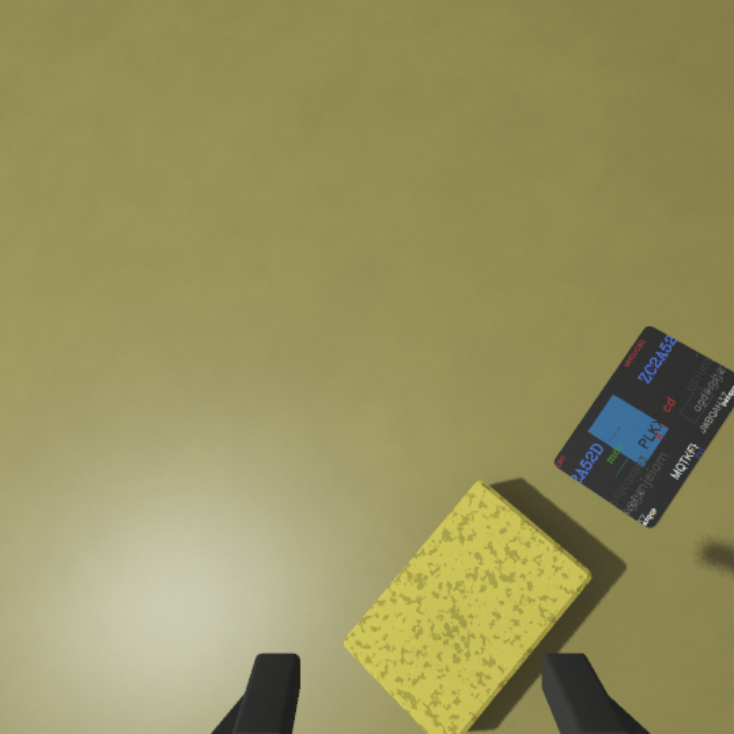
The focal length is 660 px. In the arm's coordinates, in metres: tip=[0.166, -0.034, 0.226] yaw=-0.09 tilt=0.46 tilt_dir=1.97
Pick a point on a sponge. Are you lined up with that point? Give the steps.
Sponge: at (466, 612)
Going straight down, the gripper lands at: (478, 604)
Gap right in the picture ≈ -0.006 m
Gap up in the picture ≈ -0.004 m
Picture right, in the arm's axes = (cos(yaw), sin(yaw)) = (cos(-0.09), sin(-0.09)) = (0.996, -0.090)
Picture up, in the arm's axes = (-sin(yaw), cos(yaw)) = (0.090, 0.996)
Move = gap right × picture right + gap up × picture up = -0.006 × (0.996, -0.090) + (-0.004) × (0.090, 0.996) = (-0.006, -0.003) m
Goal = tip + move = (0.166, -0.034) + (-0.006, -0.003) = (0.160, -0.037) m
Distance to move = √((-0.006)² + (-0.003)²) = 0.007 m
Lined up (within 0.02 m)? 0.007 < 0.02, so yes
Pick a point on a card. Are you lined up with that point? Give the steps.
Card: at (650, 426)
Going straight down, the gripper lands at: (478, 604)
Gap right in the picture ≈ 0.083 m
Gap up in the picture ≈ 0.081 m
Picture right, in the arm's axes = (cos(yaw), sin(yaw)) = (cos(-0.09), sin(-0.09)) = (0.996, -0.090)
Picture up, in the arm's axes = (-sin(yaw), cos(yaw)) = (0.090, 0.996)
Move = gap right × picture right + gap up × picture up = 0.083 × (0.996, -0.090) + 0.081 × (0.090, 0.996) = (0.090, 0.073) m
Goal = tip + move = (0.166, -0.034) + (0.090, 0.073) = (0.256, 0.039) m
Distance to move = √(0.090² + 0.073²) = 0.116 m
Lined up (within 0.02 m)? 0.116 ≥ 0.02, so no
